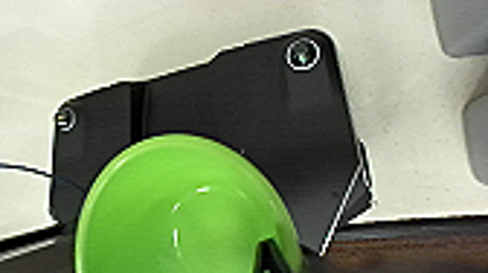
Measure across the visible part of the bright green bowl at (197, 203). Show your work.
Physical span ~ 11.3 cm
Edge pixels: (85, 203), (283, 203)
Apparent span = 283 - 85 = 198 px
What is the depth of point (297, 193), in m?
0.407
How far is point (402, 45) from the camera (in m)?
0.654
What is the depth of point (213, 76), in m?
0.490
